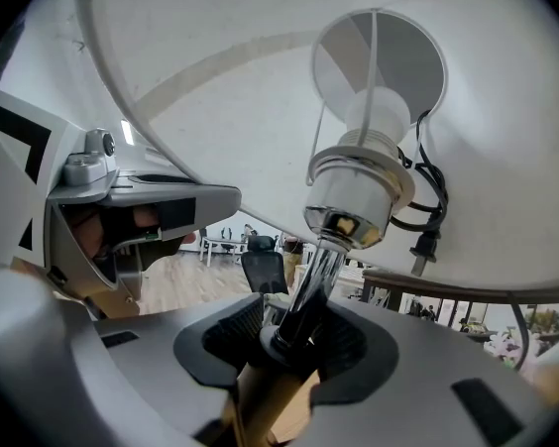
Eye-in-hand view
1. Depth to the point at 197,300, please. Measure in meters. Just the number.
2.037
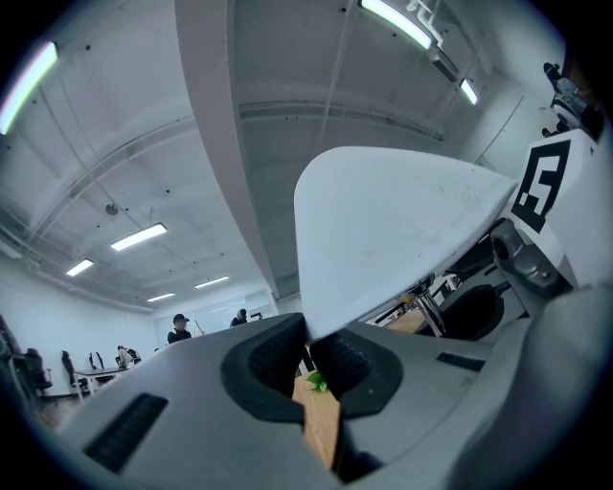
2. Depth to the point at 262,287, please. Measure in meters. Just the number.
5.828
